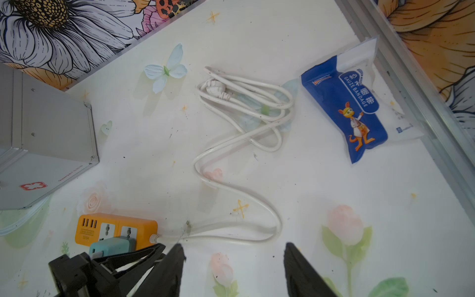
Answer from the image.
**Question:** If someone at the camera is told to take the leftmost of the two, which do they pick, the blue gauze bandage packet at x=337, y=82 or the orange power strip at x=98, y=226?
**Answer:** the orange power strip

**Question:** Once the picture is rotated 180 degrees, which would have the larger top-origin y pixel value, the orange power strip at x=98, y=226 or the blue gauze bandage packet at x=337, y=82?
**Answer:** the blue gauze bandage packet

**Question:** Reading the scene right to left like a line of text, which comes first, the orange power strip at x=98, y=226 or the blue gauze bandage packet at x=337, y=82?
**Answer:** the blue gauze bandage packet

